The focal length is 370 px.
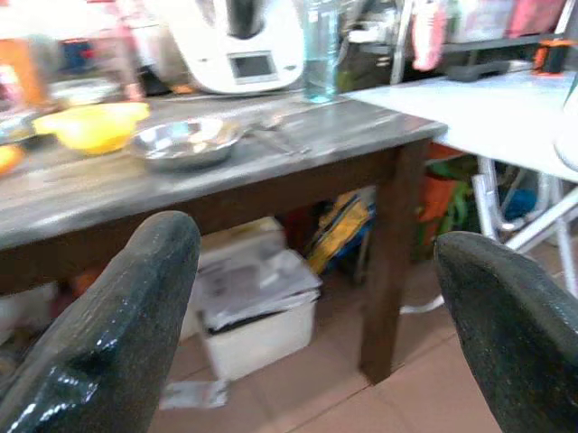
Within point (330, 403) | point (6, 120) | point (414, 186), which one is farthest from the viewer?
point (330, 403)

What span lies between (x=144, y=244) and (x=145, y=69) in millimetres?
978

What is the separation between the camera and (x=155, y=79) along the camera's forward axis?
0.919 meters

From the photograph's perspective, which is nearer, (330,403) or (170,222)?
(170,222)

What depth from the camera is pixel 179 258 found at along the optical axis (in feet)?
0.277

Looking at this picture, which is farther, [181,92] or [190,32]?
[181,92]

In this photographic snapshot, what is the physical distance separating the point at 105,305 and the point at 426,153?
690mm

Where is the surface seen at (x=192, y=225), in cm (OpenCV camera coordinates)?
(-2.6, 0.3, 9.8)

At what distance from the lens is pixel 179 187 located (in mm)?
453

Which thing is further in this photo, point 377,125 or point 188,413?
point 188,413

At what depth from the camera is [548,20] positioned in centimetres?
120.9

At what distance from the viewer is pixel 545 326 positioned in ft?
0.201

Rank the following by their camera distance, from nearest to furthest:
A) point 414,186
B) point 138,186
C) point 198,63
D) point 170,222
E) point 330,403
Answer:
1. point 170,222
2. point 138,186
3. point 414,186
4. point 198,63
5. point 330,403

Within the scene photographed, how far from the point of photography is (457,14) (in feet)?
3.298

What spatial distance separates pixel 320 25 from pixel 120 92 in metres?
0.482

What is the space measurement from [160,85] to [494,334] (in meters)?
0.997

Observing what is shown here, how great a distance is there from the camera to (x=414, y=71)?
40.07 inches

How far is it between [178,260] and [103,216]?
14.90 inches

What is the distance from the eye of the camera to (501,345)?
0.072 m

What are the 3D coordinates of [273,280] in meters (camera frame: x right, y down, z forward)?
(-0.050, 0.175, 0.986)

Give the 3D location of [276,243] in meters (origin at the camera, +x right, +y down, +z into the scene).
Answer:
(-0.046, 0.087, 1.136)

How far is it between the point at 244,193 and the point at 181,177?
3.38 inches

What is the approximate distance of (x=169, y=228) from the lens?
0.088 meters
